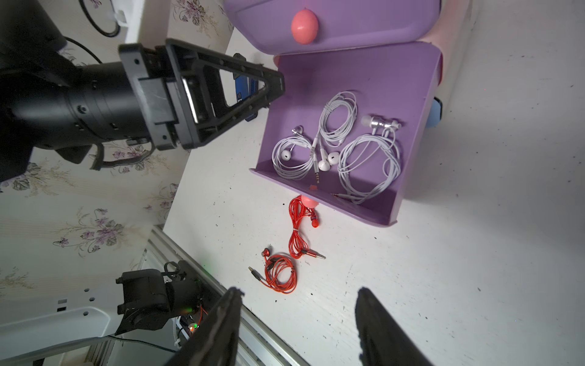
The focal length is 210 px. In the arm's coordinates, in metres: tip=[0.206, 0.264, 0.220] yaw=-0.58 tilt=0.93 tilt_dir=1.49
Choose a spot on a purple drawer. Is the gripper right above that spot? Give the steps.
Purple drawer: pixel (364, 23)
Spot straight below the gripper: (385, 270)
Offset right in the picture ≈ 0.039 m (as if seen from straight overhead; perspective puts the point's pixel left of the landing spot)
Offset up in the picture ≈ 0.183 m
Picture right, in the arm's axes = (cos(yaw), sin(yaw)) = (cos(-0.58), sin(-0.58)) = (0.836, -0.548)
Picture up, in the arm's axes = (-sin(yaw), cos(yaw)) = (0.548, 0.836)
Move = offset right · picture right + offset up · picture up = 0.039 · (0.836, -0.548) + 0.183 · (0.548, 0.836) = (0.133, 0.132) m
Goal = tip + move = (0.206, 0.264) + (0.133, 0.132) = (0.339, 0.396) m
Distance to move = √(0.133² + 0.132²) = 0.187 m
Lined up (within 0.02 m)? 0.187 ≥ 0.02, so no
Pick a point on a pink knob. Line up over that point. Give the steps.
Pink knob: pixel (305, 23)
Spot straight below the gripper: (385, 270)
Offset right in the picture ≈ -0.003 m
Offset up in the picture ≈ 0.188 m
Picture right, in the arm's axes = (cos(yaw), sin(yaw)) = (cos(-0.58), sin(-0.58)) = (0.836, -0.548)
Picture up, in the arm's axes = (-sin(yaw), cos(yaw)) = (0.548, 0.836)
Move = offset right · picture right + offset up · picture up = -0.003 · (0.836, -0.548) + 0.188 · (0.548, 0.836) = (0.101, 0.159) m
Goal = tip + move = (0.206, 0.264) + (0.101, 0.159) = (0.307, 0.423) m
Distance to move = √(0.101² + 0.159²) = 0.188 m
Lined up before moving (within 0.02 m)? 0.188 ≥ 0.02, so no
